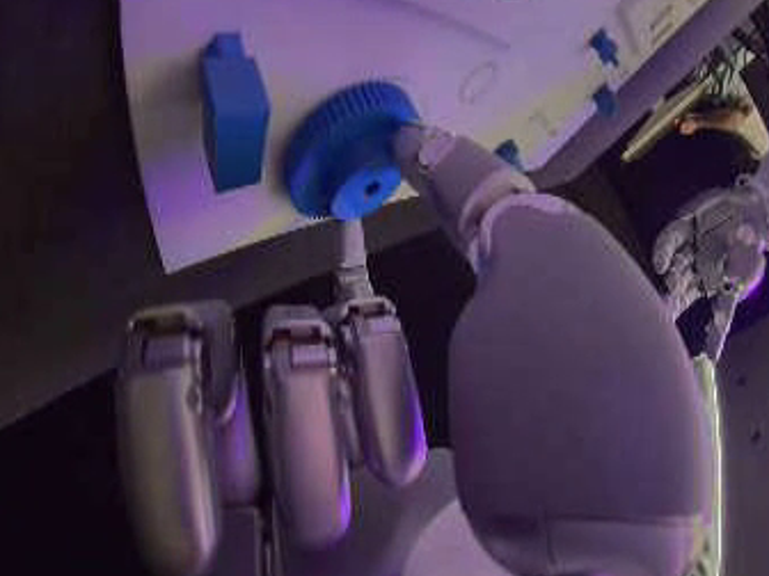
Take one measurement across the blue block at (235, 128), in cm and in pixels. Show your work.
Real size ~ 3.1 cm
Endpoints: (229, 32), (240, 187)
Apparent size = sqrt((240 - 229)**2 + (187 - 32)**2) = 155 px
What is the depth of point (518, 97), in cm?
17.6
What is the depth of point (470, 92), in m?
0.143
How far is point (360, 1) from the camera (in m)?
0.072
